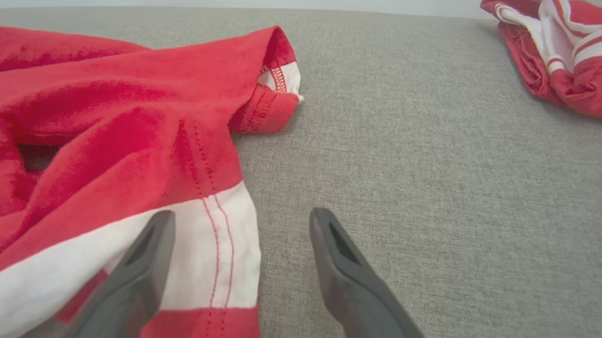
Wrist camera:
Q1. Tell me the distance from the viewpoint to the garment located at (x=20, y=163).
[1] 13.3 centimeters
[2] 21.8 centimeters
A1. 1

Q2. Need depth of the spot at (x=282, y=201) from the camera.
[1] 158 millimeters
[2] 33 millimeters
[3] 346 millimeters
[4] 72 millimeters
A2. 1

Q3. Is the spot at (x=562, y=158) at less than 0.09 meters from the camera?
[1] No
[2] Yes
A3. 1

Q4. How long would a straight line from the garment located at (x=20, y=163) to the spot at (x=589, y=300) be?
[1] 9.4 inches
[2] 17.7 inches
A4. 1

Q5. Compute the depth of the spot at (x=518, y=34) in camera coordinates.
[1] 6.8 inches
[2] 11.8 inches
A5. 2

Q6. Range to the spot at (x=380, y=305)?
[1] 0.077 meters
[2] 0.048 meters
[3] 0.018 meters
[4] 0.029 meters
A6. 1

